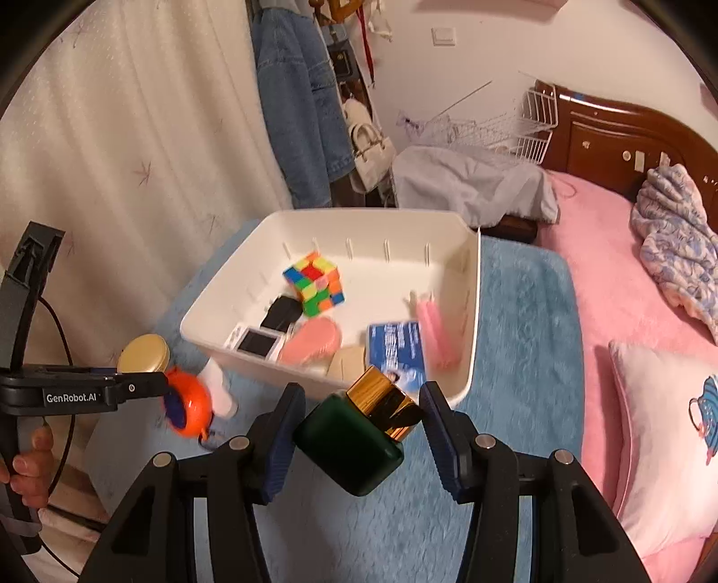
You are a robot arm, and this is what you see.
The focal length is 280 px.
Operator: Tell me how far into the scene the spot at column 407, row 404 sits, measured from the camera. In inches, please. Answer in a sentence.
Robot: The camera is separated from the spot at column 407, row 404 by 4.0 inches.
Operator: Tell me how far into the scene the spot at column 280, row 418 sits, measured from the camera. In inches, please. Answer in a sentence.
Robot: The camera is separated from the spot at column 280, row 418 by 3.4 inches.
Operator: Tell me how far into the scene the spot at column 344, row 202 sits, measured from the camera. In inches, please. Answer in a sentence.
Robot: The camera is separated from the spot at column 344, row 202 by 40.9 inches.
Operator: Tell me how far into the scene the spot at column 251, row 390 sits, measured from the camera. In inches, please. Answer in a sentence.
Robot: The camera is separated from the spot at column 251, row 390 by 11.7 inches.
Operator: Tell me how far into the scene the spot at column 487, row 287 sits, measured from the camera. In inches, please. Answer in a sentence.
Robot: The camera is separated from the spot at column 487, row 287 by 13.2 inches.
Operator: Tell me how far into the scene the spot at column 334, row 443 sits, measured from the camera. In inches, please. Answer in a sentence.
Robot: The camera is separated from the spot at column 334, row 443 by 3.6 inches.
